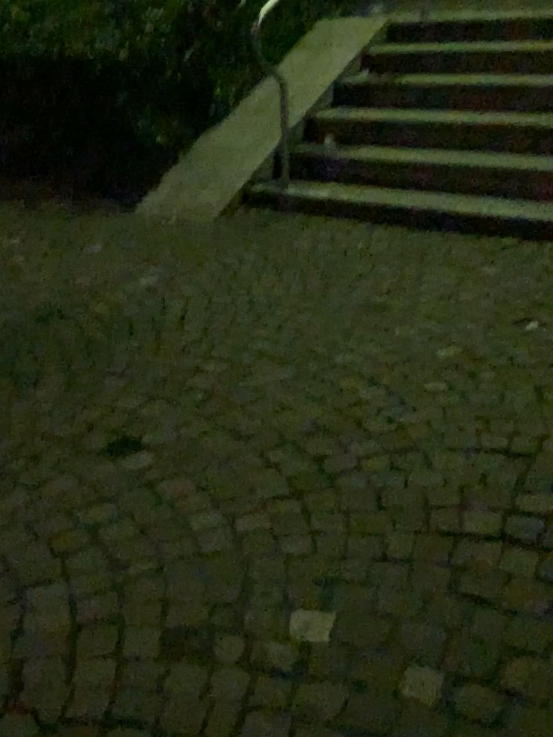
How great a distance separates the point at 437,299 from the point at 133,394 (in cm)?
131

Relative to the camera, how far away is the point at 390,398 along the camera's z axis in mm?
2799

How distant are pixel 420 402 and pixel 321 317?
0.77 meters

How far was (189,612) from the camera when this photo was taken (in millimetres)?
1880

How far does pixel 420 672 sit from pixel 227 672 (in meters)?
0.36

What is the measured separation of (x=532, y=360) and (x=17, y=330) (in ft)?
6.44

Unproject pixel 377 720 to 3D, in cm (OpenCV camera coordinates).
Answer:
(18, 62, 160)

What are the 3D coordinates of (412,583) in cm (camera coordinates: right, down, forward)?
(29, 46, 196)

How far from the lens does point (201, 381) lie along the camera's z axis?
2.96 metres

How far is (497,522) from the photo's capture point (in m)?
2.16

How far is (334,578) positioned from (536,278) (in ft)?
6.81

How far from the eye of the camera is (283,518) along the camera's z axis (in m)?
2.22

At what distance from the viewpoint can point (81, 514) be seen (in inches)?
90.0

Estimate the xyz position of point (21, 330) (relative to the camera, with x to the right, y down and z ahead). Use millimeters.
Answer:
(-1010, -152, 3589)

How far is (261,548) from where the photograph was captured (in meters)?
2.10

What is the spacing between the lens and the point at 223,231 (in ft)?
15.5

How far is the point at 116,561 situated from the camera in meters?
2.08
